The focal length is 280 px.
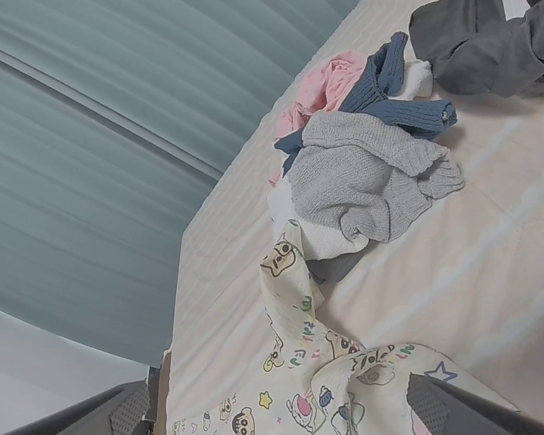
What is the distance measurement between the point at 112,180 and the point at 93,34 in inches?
27.67

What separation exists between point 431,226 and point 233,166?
875 millimetres

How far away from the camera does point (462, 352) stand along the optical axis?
178 millimetres

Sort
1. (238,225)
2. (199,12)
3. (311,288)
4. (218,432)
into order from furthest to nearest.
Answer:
1. (199,12)
2. (238,225)
3. (218,432)
4. (311,288)

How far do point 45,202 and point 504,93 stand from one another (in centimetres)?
175.9

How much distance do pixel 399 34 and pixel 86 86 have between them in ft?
4.25

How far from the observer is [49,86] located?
1.00 m

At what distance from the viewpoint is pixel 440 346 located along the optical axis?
196 mm

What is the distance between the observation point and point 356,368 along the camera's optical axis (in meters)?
0.19

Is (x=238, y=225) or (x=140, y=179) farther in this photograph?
(x=140, y=179)

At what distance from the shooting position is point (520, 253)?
6.92 inches

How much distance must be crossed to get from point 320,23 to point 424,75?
3.738ft

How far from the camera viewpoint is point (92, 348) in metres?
1.70

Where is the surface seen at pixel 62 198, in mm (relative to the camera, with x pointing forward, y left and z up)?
(1247, 1107, 122)

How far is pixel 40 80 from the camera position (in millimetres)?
962

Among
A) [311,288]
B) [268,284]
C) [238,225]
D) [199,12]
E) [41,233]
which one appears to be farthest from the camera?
[41,233]

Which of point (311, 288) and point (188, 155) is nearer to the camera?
point (311, 288)

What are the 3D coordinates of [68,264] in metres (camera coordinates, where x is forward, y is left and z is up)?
(1.404, 1.225, -0.258)

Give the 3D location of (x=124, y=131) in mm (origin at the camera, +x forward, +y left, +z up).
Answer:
(1199, 695, 416)

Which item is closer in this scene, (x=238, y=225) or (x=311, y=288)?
(x=311, y=288)

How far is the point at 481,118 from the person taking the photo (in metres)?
0.27

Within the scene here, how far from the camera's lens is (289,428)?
26.7 cm

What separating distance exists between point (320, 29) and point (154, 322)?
2030mm
